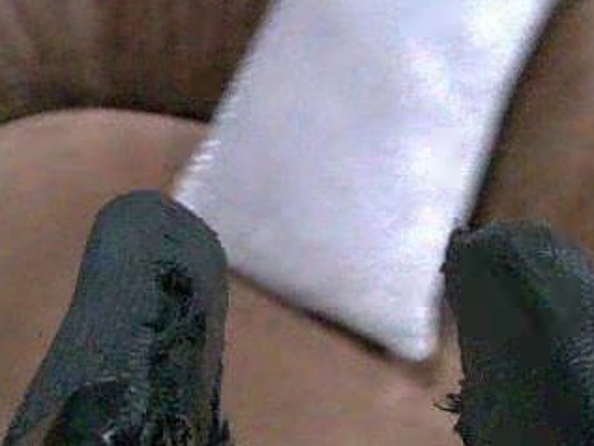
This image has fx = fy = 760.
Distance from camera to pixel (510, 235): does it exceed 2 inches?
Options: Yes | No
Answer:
Yes
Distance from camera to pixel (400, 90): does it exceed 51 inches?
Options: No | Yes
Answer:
No
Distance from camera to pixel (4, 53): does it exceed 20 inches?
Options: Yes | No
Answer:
Yes
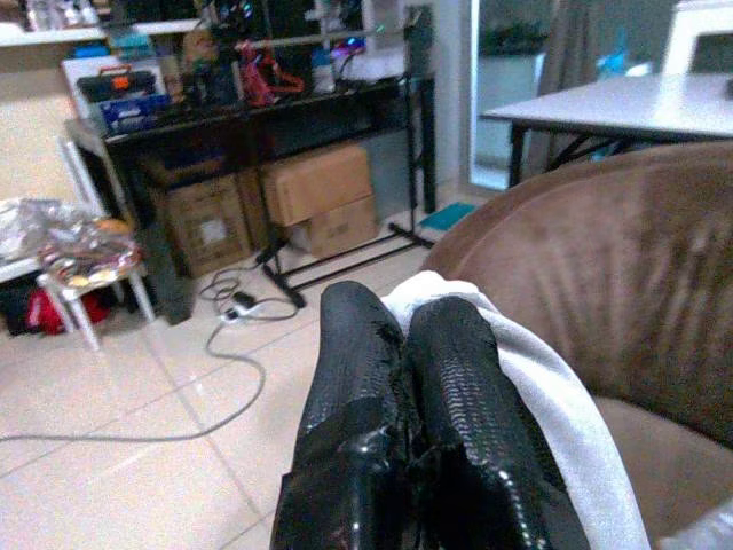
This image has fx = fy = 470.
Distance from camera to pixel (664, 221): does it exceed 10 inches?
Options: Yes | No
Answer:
Yes
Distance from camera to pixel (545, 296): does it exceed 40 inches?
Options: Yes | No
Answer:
No
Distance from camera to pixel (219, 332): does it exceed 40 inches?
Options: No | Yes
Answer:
Yes
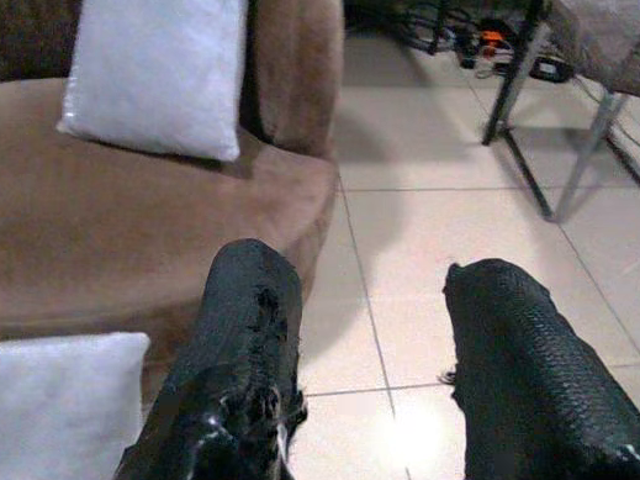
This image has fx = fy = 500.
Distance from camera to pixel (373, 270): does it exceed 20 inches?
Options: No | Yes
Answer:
Yes
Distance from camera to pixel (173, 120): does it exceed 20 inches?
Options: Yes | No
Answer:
Yes
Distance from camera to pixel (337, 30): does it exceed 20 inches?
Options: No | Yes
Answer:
Yes
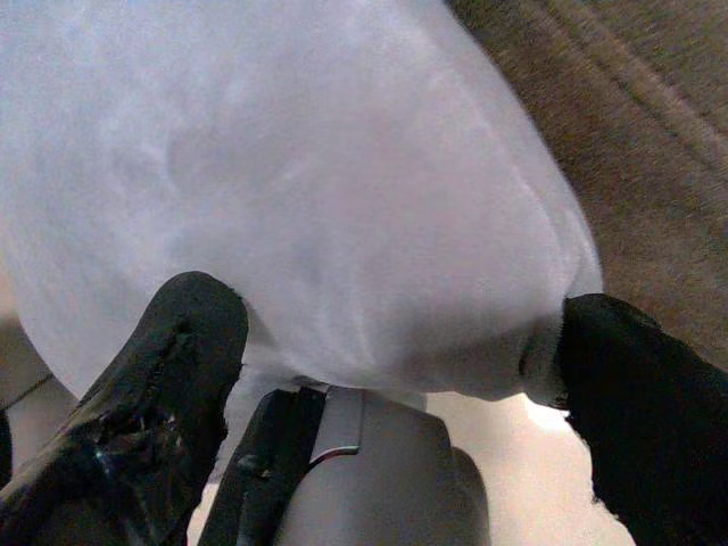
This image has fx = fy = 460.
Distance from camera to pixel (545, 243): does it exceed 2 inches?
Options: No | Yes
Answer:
Yes
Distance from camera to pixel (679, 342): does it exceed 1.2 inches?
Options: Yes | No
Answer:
Yes
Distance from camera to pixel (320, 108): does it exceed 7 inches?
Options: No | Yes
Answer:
No
